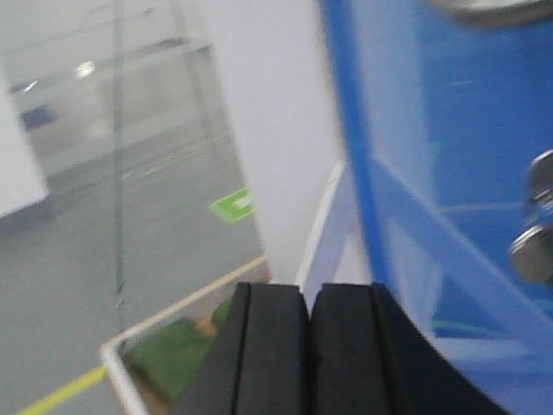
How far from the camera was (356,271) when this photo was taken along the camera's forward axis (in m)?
1.41

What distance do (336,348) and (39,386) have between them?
205.0 centimetres

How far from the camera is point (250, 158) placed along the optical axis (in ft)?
5.58

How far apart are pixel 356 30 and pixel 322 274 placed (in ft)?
2.41

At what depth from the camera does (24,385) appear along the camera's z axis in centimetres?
196.6

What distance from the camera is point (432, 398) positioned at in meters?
0.08

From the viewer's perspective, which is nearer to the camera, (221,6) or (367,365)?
(367,365)

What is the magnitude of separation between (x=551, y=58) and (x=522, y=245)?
0.354 ft

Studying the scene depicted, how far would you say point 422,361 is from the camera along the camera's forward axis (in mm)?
91

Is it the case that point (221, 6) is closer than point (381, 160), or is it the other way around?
point (381, 160)

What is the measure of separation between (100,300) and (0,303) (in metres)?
0.51

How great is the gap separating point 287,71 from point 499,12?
43.45 inches

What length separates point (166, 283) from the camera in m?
2.24

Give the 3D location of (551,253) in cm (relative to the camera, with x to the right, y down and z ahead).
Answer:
(15.5, 2.6, 33.2)

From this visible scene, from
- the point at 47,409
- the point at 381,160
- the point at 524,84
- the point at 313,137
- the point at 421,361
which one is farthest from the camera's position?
the point at 47,409

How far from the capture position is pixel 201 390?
0.288 ft

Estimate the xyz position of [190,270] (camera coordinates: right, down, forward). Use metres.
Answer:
(-0.322, 0.233, 2.280)

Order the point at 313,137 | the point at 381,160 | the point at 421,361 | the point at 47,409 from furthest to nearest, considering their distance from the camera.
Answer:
the point at 47,409 → the point at 313,137 → the point at 381,160 → the point at 421,361

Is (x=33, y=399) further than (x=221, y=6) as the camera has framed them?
Yes

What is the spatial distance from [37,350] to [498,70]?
6.825 feet

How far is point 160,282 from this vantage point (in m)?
2.27

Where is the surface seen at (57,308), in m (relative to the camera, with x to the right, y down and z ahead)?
(-0.824, 0.378, 2.336)

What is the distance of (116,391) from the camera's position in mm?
1778
